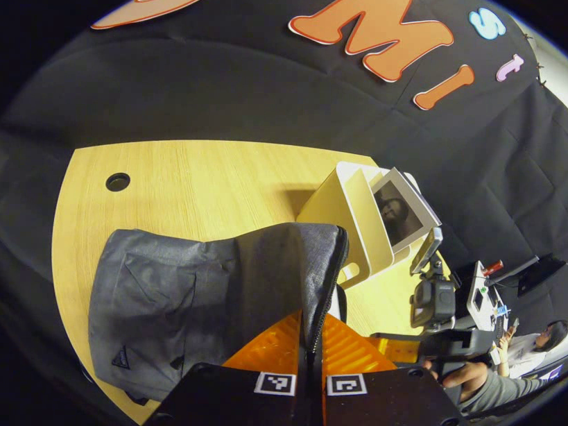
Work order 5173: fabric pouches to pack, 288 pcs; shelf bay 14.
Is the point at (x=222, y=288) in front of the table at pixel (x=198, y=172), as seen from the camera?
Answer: Yes.
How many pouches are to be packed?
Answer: The work order lists 288 pcs to pack.
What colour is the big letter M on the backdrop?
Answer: The letter M is orange.
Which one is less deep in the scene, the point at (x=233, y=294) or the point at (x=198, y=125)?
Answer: The point at (x=233, y=294).
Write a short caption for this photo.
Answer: A gripper holds part of a soft item over a table beside an organizer and a framed picture.
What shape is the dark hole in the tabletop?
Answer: The hole is round.
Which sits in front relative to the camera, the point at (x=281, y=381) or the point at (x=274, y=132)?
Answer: The point at (x=281, y=381).
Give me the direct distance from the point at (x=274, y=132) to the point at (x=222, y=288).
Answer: About 50.6 centimeters.
